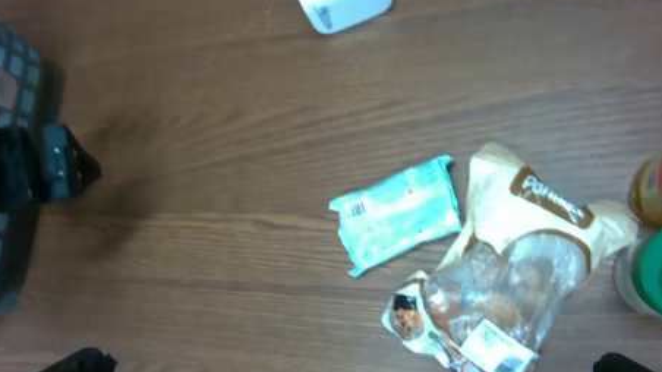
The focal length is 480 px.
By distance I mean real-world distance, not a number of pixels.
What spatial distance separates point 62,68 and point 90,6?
0.093 m

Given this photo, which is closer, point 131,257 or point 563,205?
point 563,205

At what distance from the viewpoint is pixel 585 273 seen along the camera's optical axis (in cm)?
35.9

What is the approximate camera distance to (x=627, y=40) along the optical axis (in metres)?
0.423

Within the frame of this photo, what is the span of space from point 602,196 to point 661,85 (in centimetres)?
11.4

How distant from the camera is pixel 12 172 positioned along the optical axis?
417 millimetres

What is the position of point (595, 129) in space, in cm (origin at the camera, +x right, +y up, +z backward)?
(24.0, 5.1, -41.5)

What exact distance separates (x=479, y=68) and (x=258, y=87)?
0.245m

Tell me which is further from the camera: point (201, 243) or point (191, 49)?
point (191, 49)

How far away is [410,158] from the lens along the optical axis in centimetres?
47.0

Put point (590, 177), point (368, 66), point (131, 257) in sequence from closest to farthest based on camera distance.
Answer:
point (590, 177) < point (368, 66) < point (131, 257)

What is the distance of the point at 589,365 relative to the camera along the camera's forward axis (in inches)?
14.78

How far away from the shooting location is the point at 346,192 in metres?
0.486

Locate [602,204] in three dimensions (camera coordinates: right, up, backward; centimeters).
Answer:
(23.1, -1.5, -38.7)

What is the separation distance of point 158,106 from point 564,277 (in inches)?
19.20

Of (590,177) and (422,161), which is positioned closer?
(590,177)

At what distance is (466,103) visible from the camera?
46.3 centimetres

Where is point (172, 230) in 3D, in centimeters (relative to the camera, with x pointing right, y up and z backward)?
(-17.8, -5.1, -54.9)

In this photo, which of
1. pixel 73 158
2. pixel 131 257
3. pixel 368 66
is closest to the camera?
pixel 73 158

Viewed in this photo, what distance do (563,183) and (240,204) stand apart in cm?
32.7

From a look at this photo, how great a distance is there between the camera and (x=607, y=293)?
1.257ft

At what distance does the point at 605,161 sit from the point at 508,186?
4.07 inches

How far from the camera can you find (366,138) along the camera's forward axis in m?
0.491
